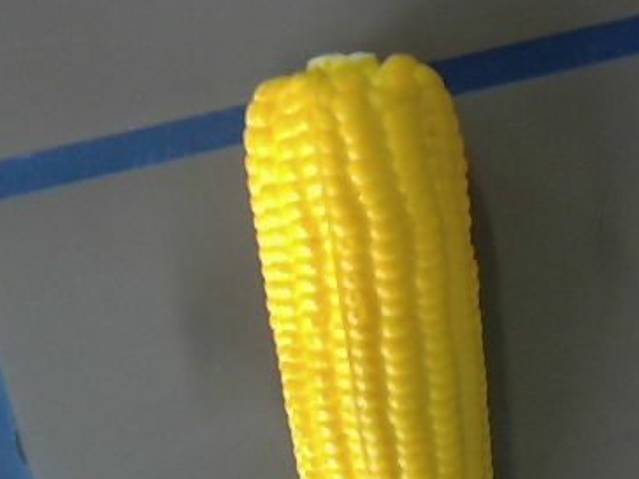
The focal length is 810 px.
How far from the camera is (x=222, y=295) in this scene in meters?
0.23

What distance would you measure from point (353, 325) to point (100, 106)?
9.8 centimetres

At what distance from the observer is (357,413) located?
18.9 centimetres

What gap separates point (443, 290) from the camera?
0.19 m

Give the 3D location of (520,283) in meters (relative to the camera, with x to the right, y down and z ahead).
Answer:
(0.058, 0.012, 0.229)

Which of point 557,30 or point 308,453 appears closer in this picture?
point 308,453

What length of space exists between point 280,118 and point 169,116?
0.05 m

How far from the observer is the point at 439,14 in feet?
0.74

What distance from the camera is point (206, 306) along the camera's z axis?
0.23 meters

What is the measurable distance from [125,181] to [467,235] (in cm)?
9.7

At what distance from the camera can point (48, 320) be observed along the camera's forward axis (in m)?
0.23

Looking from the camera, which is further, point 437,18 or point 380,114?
point 437,18

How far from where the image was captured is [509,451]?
23.3cm

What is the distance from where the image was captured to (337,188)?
7.24 inches

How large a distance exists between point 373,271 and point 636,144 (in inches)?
3.68

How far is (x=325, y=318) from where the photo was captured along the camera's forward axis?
0.19 metres

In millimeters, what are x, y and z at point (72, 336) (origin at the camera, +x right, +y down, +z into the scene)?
(-69, 28, 235)

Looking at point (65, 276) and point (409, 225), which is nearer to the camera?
point (409, 225)

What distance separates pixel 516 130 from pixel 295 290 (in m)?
0.08

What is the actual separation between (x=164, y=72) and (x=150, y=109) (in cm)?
1.1

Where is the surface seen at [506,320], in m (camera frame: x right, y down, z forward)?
(0.054, 0.023, 0.229)
